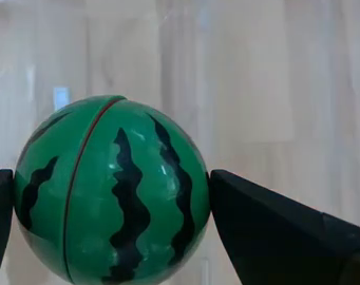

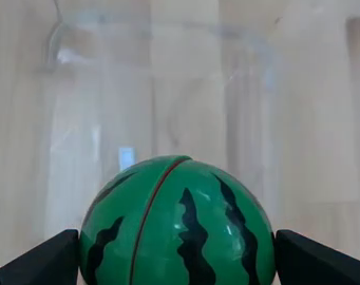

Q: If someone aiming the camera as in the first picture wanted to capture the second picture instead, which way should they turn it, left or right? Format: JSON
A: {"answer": "left"}
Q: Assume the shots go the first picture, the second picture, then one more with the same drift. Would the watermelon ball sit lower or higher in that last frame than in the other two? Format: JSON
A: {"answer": "lower"}
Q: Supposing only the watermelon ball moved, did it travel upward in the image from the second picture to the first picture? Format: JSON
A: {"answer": "yes"}
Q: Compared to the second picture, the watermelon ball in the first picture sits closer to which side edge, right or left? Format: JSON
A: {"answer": "left"}
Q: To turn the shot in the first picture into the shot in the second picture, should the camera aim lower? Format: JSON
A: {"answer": "no"}
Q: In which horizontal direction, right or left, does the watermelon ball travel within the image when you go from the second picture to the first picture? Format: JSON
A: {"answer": "left"}
